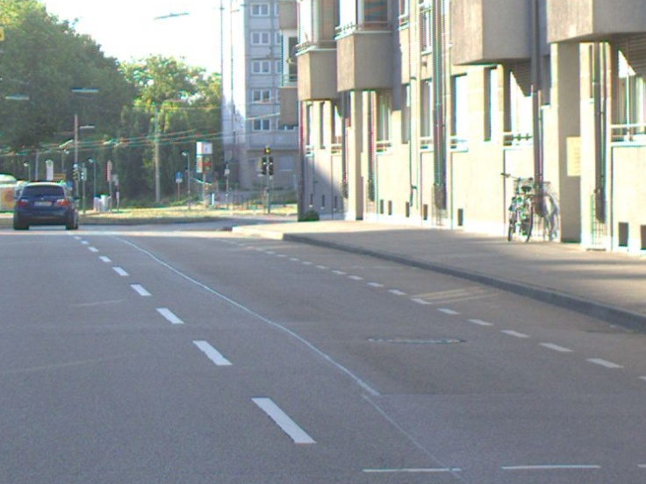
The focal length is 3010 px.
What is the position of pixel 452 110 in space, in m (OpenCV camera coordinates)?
(2.73, -2.77, 63.48)

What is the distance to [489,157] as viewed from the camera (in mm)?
57466

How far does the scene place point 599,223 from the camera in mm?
47238

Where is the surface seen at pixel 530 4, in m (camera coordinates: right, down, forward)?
(3.39, -3.86, 49.22)

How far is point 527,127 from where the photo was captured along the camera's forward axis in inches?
2077

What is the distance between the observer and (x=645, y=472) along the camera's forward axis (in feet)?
50.9

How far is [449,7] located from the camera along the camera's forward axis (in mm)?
63077

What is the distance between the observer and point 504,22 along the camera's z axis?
4954cm

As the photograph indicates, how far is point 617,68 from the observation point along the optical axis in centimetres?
4459

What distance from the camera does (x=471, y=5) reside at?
2334 inches

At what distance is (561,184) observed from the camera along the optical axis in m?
48.6

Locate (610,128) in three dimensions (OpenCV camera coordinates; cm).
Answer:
(429, -169, 4502)
